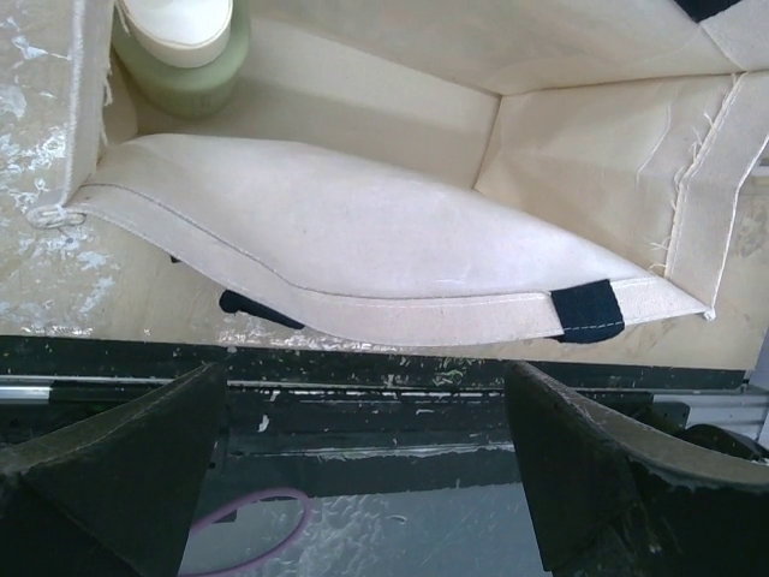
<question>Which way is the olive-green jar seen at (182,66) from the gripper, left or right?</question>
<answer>left</answer>
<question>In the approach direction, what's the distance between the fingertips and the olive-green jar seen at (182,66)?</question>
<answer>approx. 15.6 centimetres</answer>
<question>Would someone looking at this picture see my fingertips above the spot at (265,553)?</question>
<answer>yes</answer>
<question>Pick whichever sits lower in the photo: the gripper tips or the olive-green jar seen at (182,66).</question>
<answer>the gripper tips</answer>
